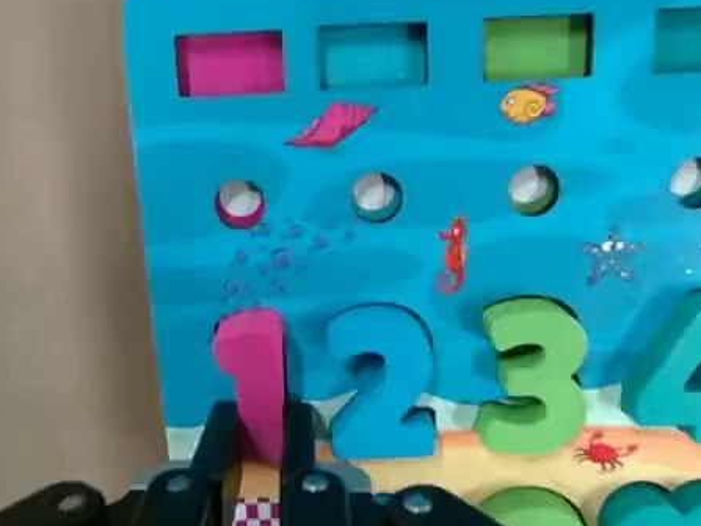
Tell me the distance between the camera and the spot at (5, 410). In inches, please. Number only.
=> 6.4
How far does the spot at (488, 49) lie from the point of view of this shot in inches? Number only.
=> 5.6
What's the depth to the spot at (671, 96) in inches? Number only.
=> 5.7
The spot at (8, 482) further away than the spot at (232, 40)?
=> yes
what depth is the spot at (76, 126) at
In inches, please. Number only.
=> 5.7
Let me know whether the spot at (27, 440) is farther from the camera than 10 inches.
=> no
